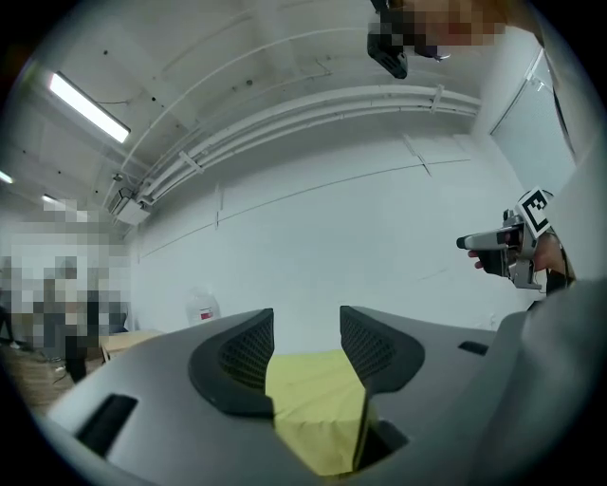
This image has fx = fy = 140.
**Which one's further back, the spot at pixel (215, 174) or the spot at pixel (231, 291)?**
The spot at pixel (215, 174)

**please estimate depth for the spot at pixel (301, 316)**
~112 cm

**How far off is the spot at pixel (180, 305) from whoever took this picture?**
~145 cm

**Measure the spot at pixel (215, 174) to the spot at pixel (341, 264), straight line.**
~216 cm

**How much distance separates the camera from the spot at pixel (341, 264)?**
~116 cm

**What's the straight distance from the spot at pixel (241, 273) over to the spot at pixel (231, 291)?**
~22 cm

